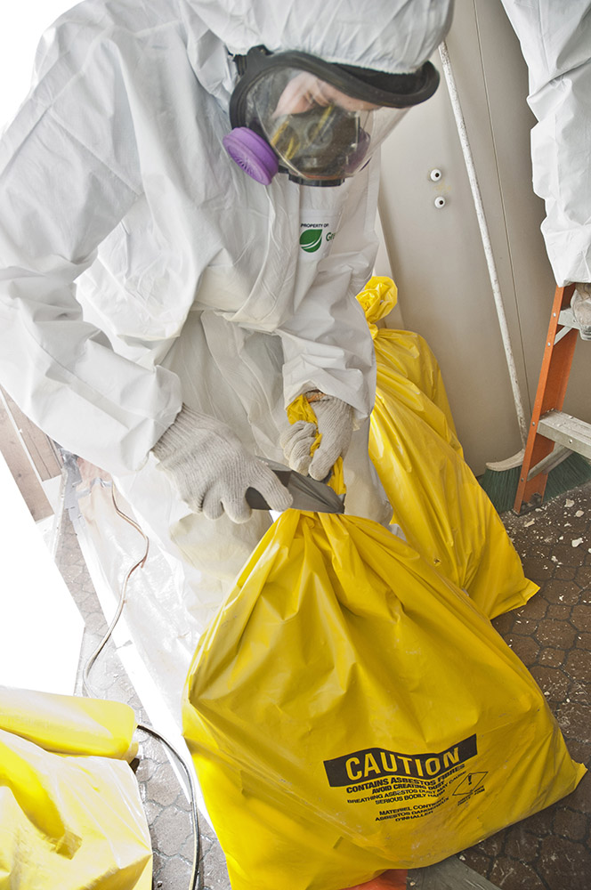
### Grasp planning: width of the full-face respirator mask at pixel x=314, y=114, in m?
That'd be about 0.160 m.

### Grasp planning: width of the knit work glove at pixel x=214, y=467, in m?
That'd be about 0.113 m.

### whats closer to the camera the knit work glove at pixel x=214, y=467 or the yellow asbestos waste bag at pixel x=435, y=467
The knit work glove is nearer.

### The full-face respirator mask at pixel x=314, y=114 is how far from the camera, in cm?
The depth is 94.6 cm.

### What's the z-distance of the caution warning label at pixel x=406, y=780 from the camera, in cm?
Close to 110.7 cm.

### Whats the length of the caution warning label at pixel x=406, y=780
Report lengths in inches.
I'd guess 8.5 in.

